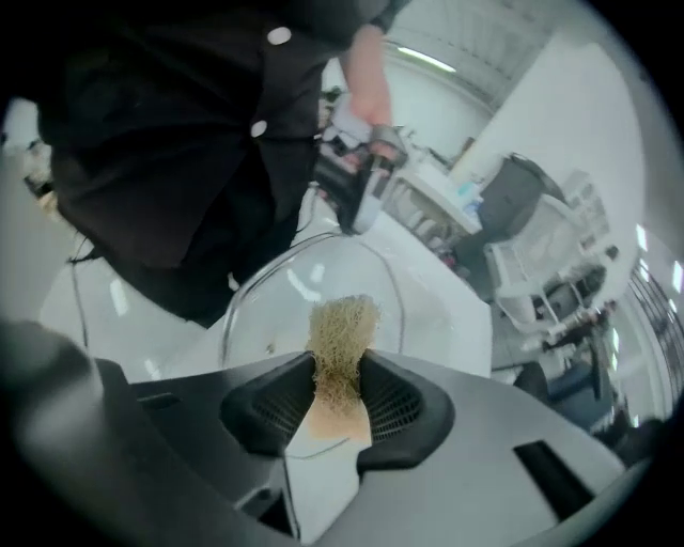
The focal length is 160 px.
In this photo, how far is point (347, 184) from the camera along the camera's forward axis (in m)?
0.203

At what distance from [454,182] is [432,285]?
1.519 m

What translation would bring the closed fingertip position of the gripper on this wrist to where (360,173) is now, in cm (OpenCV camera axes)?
(3.4, -17.8, 8.6)

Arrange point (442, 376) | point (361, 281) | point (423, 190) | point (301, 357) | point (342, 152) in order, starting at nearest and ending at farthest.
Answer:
1. point (442, 376)
2. point (301, 357)
3. point (342, 152)
4. point (361, 281)
5. point (423, 190)

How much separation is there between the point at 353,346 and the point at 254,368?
57 mm

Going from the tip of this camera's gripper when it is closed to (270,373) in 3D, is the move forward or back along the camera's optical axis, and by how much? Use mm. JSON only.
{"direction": "back", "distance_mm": 41}

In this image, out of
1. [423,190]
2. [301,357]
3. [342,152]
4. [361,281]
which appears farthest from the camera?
[423,190]

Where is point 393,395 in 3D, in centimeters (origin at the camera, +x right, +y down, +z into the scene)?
(2.6, 6.1, 6.4)

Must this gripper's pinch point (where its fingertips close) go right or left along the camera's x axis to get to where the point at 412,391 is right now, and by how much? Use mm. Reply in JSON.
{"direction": "right", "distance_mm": 38}

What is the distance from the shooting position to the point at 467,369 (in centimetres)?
20.1

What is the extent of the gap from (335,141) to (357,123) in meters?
0.037

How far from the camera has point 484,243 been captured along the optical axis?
0.946 m

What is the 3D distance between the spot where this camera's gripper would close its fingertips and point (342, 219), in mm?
159

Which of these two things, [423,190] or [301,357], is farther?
[423,190]

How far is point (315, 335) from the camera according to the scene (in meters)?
0.099

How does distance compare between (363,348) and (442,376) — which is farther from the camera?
(363,348)

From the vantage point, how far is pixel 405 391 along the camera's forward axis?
0.194ft

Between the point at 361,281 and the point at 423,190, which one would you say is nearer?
the point at 361,281

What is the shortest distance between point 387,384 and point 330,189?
0.216 meters

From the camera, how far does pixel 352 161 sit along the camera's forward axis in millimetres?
200

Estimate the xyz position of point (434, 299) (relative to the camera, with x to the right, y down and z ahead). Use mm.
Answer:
(181, 59, 281)

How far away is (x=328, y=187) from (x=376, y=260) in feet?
0.524

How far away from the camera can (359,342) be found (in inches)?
3.66

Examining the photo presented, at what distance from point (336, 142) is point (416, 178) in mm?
640

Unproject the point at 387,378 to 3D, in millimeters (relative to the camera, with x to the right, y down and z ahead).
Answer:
(23, 54, 69)

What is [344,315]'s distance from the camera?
0.319 feet

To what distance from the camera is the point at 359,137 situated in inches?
6.53
